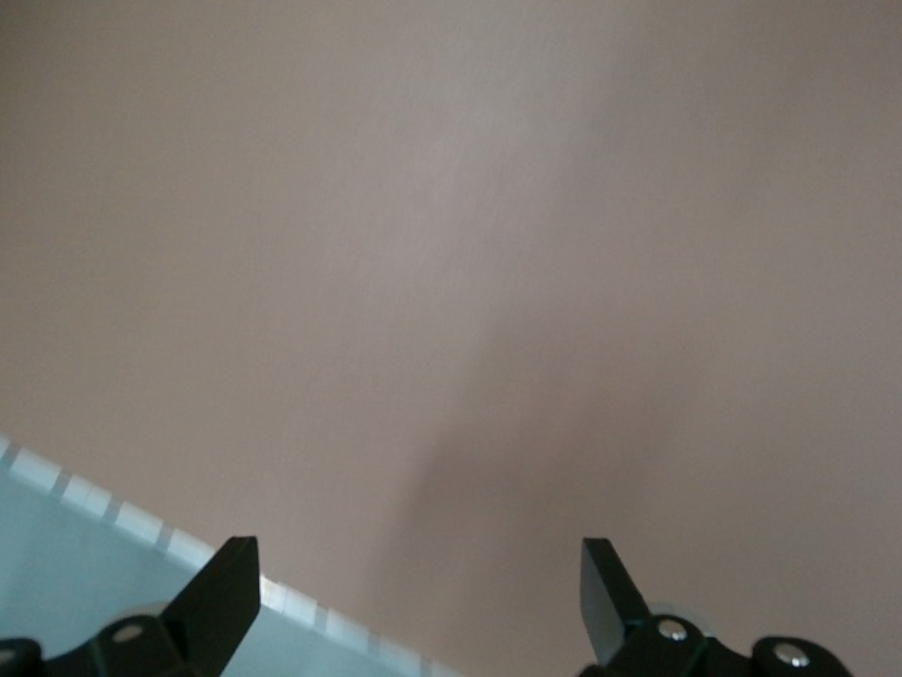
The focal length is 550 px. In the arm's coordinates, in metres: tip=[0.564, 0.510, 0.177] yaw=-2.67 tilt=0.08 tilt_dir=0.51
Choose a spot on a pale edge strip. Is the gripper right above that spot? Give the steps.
Pale edge strip: pixel (85, 502)
Going straight down, the gripper lands at: (462, 420)
Gap right in the image ≈ -0.245 m
Gap up in the image ≈ -0.053 m
Image right, in the arm's axes = (cos(yaw), sin(yaw)) = (cos(-2.67), sin(-2.67)) = (-0.891, -0.454)
Image up, in the arm's axes = (-sin(yaw), cos(yaw)) = (0.454, -0.891)
Move = gap right × image right + gap up × image up = -0.245 × (-0.891, -0.454) + (-0.053) × (0.454, -0.891) = (0.194, 0.158) m
New position = tip + move = (0.564, 0.510) + (0.194, 0.158) = (0.758, 0.668) m
Length of the move = √(0.194² + 0.158²) = 0.250 m
Lined up (within 0.02 m)? 0.250 ≥ 0.02, so no
